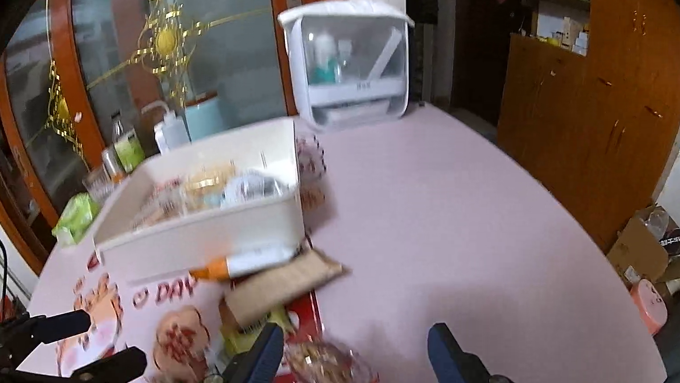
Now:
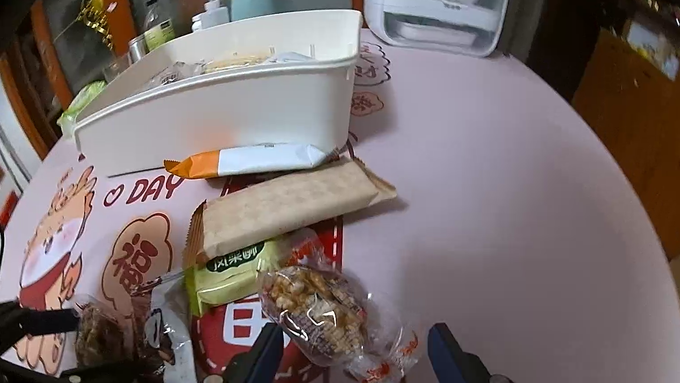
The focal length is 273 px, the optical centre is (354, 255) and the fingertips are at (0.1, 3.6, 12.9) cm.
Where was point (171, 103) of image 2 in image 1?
[178, 232]
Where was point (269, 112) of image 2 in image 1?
[251, 230]
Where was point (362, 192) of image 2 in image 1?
[321, 272]
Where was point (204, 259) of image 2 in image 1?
[238, 329]
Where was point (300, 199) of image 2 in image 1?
[285, 283]
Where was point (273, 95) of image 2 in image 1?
[251, 220]
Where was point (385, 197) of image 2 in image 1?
[336, 271]
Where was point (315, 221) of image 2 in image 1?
[298, 295]
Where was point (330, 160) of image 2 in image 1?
[298, 253]
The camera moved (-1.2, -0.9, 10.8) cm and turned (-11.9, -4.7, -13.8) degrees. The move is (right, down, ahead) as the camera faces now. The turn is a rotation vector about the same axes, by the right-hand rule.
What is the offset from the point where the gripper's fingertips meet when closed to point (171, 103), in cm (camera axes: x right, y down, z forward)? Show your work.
In image 1: (178, 232)
Lens distortion: too large to triangulate
Depth: about 14.3 cm
Right of the camera: about -13.4 cm
Down from the camera: about -11.2 cm
From the fingertips = (right, down, depth) - fingertips = (-13.4, -11.2, 14.3) - (0.1, 3.6, 12.9) = (-13.5, -14.8, 1.4) cm
Between the fingers? no
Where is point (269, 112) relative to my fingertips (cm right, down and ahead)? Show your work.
In image 1: (251, 230)
Lens distortion: too large to triangulate
Depth: about 16.5 cm
Right of the camera: about -6.0 cm
Down from the camera: about -10.0 cm
From the fingertips = (right, down, depth) - fingertips = (-6.0, -10.0, 16.5) - (0.1, 3.6, 12.9) = (-6.1, -13.6, 3.6) cm
Between the fingers? no
